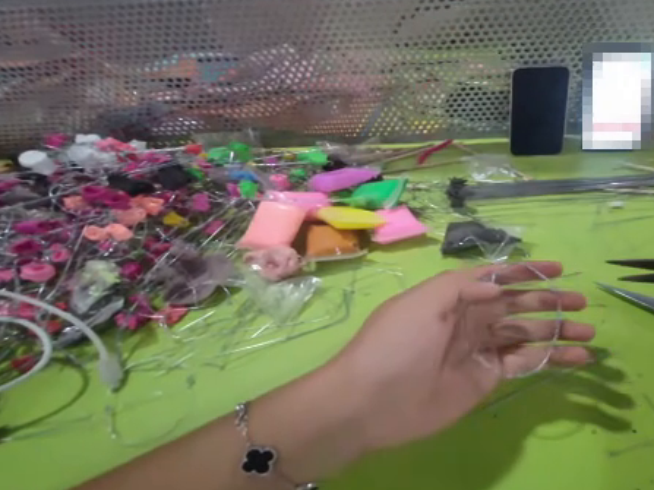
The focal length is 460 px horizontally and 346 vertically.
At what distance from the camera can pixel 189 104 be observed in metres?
0.80

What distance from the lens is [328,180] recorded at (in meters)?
0.51

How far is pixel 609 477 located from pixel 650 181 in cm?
41.1

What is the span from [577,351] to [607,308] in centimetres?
13.2

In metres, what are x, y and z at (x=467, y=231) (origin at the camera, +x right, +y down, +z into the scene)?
(0.128, -0.016, 0.407)

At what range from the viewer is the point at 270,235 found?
46.8cm

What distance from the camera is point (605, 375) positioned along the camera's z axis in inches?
11.18

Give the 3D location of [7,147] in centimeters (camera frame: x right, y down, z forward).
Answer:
(-46.0, -19.6, 79.4)

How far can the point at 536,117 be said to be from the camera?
530mm

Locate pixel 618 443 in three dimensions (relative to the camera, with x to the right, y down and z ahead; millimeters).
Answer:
(169, 155, 250)

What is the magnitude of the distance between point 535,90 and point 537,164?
0.395 ft

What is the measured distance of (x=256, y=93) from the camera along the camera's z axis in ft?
2.96

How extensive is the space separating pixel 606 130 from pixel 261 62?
687 mm

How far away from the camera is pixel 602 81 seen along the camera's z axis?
20.05 inches

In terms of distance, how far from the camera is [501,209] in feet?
1.55

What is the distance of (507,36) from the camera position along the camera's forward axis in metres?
0.81
